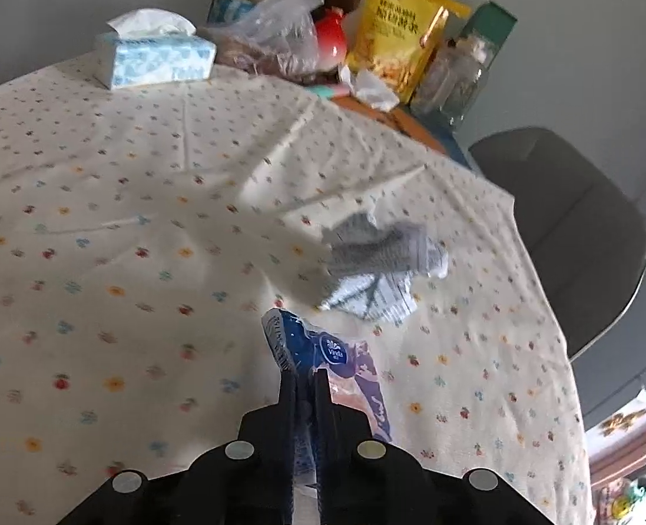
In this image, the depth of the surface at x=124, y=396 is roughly 13 centimeters.
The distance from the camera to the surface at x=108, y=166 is 23 centimeters.
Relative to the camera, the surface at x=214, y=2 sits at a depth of 56 centimeters.
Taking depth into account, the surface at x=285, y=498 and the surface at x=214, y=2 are 78 centimeters apart.
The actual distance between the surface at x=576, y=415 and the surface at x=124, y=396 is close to 33 centimeters.
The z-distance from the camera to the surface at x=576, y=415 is 23 centimeters.
